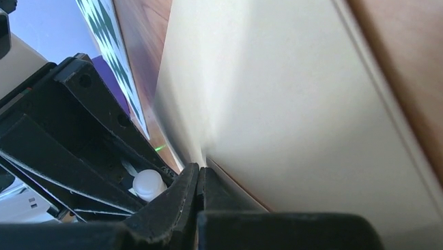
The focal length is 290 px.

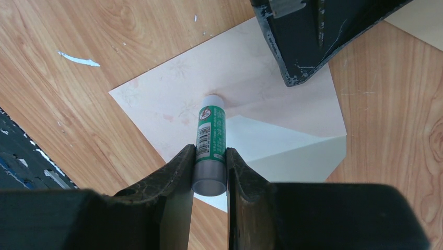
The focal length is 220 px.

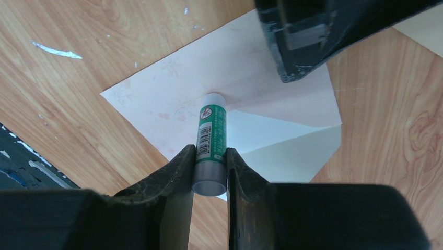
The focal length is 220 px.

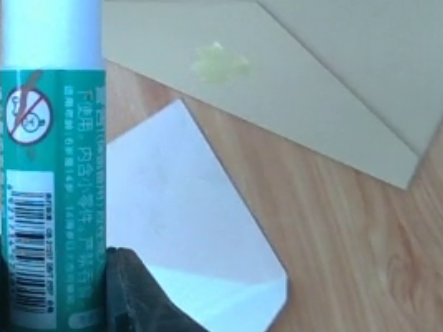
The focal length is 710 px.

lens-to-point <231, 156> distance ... 0.400 metres
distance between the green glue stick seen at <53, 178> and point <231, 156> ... 0.284 metres
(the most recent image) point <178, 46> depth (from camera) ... 0.402 metres
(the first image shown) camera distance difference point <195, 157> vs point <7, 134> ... 0.035 metres
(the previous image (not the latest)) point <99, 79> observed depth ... 0.172 metres
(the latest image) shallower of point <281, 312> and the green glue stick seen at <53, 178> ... the green glue stick seen at <53, 178>
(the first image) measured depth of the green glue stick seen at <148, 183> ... 0.173 metres
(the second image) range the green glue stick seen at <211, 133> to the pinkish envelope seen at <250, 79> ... 0.053 metres
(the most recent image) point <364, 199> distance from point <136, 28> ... 0.155 metres
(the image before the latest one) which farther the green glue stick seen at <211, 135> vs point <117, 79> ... point <117, 79>
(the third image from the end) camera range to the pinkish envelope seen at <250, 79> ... 0.164 metres
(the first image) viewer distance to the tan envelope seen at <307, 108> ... 0.063 metres
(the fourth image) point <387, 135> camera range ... 0.389 metres
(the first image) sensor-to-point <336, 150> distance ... 0.060 metres
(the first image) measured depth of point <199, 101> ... 0.125 metres
